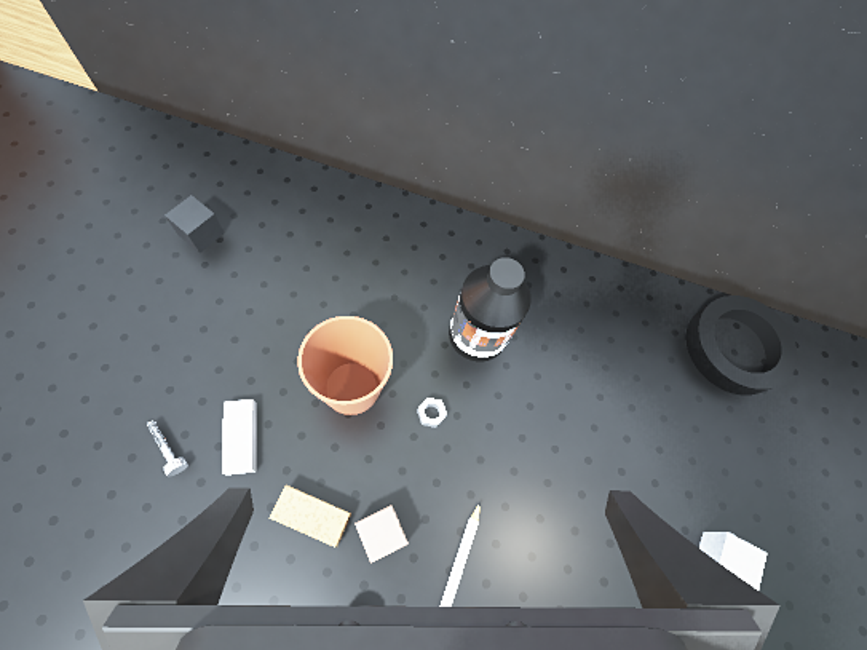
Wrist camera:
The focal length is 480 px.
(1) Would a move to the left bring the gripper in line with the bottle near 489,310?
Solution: No
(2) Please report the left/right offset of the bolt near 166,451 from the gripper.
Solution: Left: 24.2cm
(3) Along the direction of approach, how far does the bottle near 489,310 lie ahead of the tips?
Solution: 28.6cm
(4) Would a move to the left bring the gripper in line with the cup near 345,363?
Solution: Yes
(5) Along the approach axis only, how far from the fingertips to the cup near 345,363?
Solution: 33.5cm
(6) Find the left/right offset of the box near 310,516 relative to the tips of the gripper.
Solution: Left: 10.3cm
